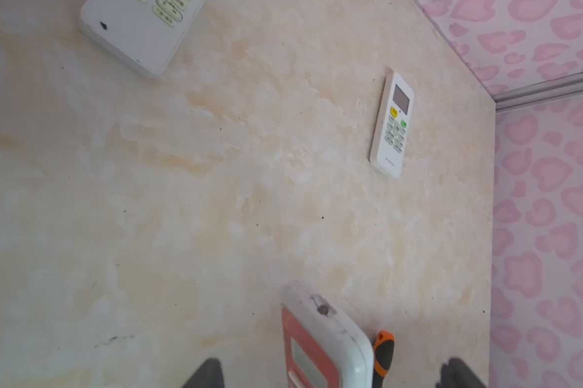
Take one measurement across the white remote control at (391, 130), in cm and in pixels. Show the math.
Real size ~ 13.3 cm
Opposite edges: (384, 172), (401, 77)
Size in pixels = sqrt((401 - 384)**2 + (172 - 77)**2) = 97 px
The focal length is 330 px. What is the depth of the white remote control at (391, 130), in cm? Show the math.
Distance = focal length * real size / size in pixels = 330 * 13.3 / 97 = 45.2 cm
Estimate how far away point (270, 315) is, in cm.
30.4
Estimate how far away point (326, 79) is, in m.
0.376
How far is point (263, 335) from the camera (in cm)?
29.7
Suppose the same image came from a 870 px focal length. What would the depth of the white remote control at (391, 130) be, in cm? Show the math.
Distance = focal length * real size / size in pixels = 870 * 13.3 / 97 = 119.3 cm
